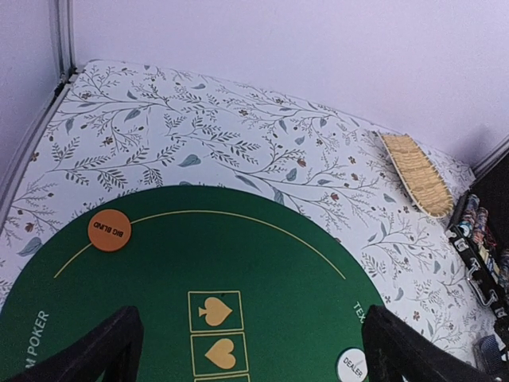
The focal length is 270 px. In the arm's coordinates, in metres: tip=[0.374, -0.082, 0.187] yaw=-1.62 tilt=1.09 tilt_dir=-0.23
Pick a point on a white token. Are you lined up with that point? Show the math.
White token: at (351, 366)
Where the gripper would land if it went straight down: (192, 340)
Offset right in the picture: about 0.185 m
Offset up in the picture: about -0.035 m
Picture right, in the arm's axes = (cos(yaw), sin(yaw)) = (cos(-1.62), sin(-1.62)) = (-0.049, -0.999)
Picture up, in the arm's axes = (-sin(yaw), cos(yaw)) = (0.999, -0.049)
Move = offset right * picture right + offset up * picture up = 0.185 * (-0.049, -0.999) + (-0.035) * (0.999, -0.049) = (-0.044, -0.183) m
Target = tip + move = (0.374, -0.082) + (-0.044, -0.183) = (0.330, -0.265) m
Distance to move = sqrt((-0.044)^2 + (-0.183)^2) = 0.188 m
Lined up (within 0.02 m)? 0.188 >= 0.02, so no
